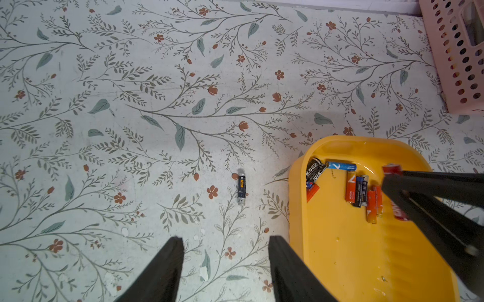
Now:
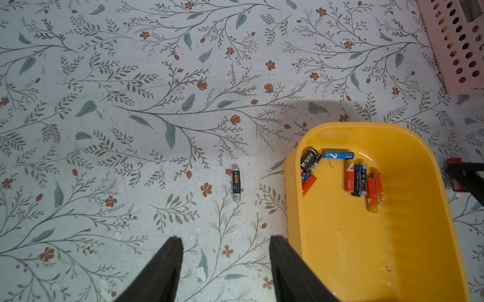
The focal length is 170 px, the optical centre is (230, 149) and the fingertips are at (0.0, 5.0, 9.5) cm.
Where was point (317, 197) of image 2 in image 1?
[319, 205]
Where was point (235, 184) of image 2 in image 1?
[240, 188]
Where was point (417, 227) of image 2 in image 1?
[413, 241]
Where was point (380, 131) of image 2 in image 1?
[382, 146]
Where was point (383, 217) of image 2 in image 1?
[381, 228]
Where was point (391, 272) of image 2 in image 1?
[386, 282]
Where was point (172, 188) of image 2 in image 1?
[179, 188]
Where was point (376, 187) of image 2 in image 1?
[376, 199]
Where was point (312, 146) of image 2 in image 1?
[316, 156]
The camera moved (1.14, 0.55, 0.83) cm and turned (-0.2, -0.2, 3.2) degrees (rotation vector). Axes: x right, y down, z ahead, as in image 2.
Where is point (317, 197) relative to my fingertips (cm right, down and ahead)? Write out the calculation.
In image 1: (319, 205)
Lens distortion: small
Without the rotation = (319, 205) rotated by (0.2, 0.2, -3.2) degrees = (323, 199)
Parallax in x = 323 - 317 = 6 px, too small to triangulate
Estimated depth: about 23.3 cm
Right of the camera: about 12.0 cm
Down from the camera: about 6.2 cm
From the fingertips = (right, down, depth) - fingertips = (12.0, 6.2, 23.3) - (0.0, 5.0, 9.5) = (12.0, 1.2, 13.8) cm
Would the fingertips close on that exact spot? no
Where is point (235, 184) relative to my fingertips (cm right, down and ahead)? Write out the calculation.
In image 1: (240, 188)
Lens distortion: small
Without the rotation = (240, 188) rotated by (0.2, 0.2, -3.2) degrees = (243, 187)
Parallax in x = 243 - 235 = 8 px, too small to triangulate
Estimated depth: about 23.0 cm
Right of the camera: about 0.6 cm
Down from the camera: about 4.5 cm
From the fingertips = (right, down, depth) - fingertips = (0.6, 4.5, 23.0) - (0.0, 5.0, 9.5) = (0.6, -0.5, 13.5) cm
Would the fingertips close on that exact spot? no
